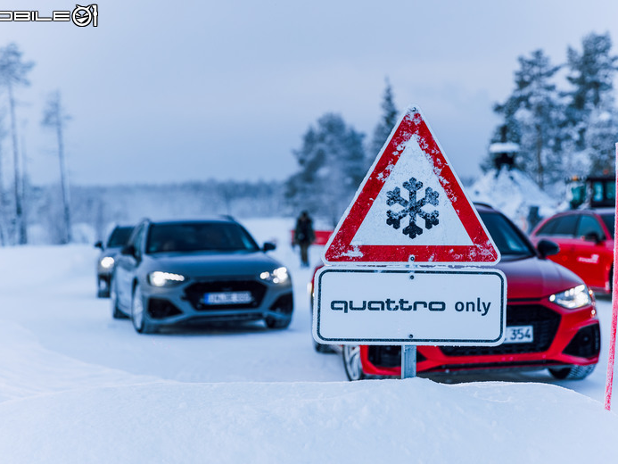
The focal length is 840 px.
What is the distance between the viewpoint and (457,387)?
383cm

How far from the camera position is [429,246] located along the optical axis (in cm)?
353

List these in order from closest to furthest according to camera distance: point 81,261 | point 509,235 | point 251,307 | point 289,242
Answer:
point 509,235
point 251,307
point 81,261
point 289,242

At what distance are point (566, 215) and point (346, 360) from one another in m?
9.25

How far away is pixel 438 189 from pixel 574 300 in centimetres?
354

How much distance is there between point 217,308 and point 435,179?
7.22 metres

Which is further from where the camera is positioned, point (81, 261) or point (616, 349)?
point (81, 261)

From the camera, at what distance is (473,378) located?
747cm

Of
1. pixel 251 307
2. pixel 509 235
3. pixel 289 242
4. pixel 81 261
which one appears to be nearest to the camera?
pixel 509 235

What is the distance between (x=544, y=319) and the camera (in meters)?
6.45

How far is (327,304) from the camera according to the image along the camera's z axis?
3535 millimetres

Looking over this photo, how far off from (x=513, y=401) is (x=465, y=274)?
24.1 inches

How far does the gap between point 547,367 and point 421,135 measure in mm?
3492

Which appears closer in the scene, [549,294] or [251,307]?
[549,294]

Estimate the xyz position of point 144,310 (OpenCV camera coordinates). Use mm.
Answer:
(-2058, 973, 10545)

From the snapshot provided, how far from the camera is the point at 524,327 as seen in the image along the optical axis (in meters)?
6.36

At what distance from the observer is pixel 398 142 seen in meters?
3.63

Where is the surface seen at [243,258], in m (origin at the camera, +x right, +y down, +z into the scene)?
(-0.87, 0.35, 11.24)

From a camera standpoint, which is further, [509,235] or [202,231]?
[202,231]

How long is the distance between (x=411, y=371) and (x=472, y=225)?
685 mm

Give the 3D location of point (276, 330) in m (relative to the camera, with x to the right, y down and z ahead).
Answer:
(-0.43, 1.28, 10.93)

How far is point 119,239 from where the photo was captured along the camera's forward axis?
712 inches

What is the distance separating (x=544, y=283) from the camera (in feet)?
21.7
